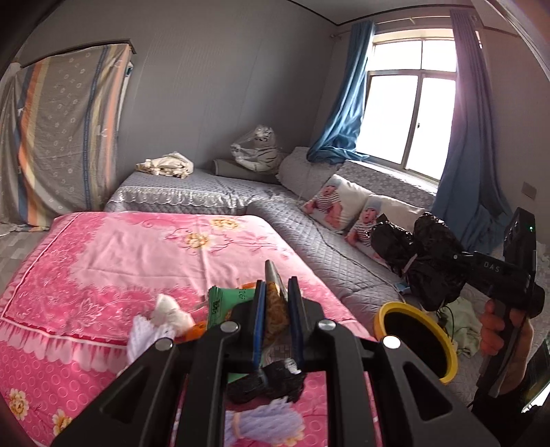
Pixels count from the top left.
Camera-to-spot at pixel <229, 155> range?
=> Around 2.21m
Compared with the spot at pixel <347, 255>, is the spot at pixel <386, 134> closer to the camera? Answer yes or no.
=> No
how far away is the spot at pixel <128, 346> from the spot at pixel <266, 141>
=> Around 2.19m
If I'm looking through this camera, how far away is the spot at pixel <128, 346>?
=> Around 0.18m
